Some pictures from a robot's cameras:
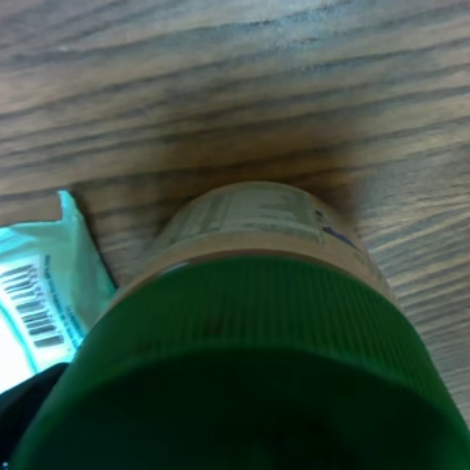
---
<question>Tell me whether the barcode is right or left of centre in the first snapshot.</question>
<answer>left</answer>
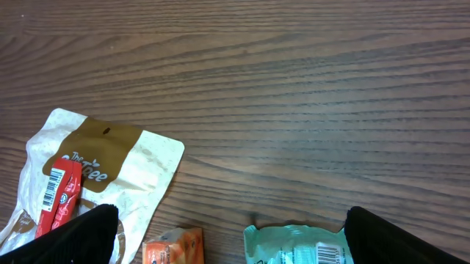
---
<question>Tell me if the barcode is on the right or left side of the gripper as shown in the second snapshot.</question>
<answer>left</answer>
